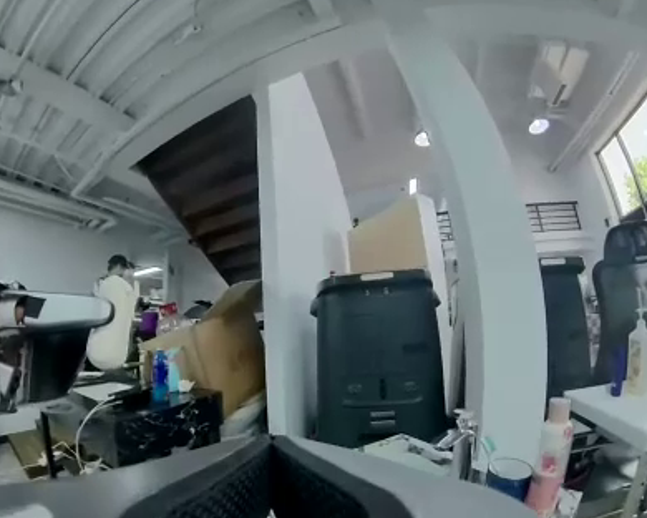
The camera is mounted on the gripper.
camera depth of pixel 148,200 ... 2458 mm.
pixel 148,200 to pixel 493,298 dist ... 3122 mm.
further back: pixel 493,298 or pixel 398,371 ... Pixel 398,371.
range offset pixel 73,211 behind pixel 77,334 ... 1784 mm.
pixel 339,150 camera range ... 5829 mm.
viewer distance to pixel 150,430 ... 513 mm.
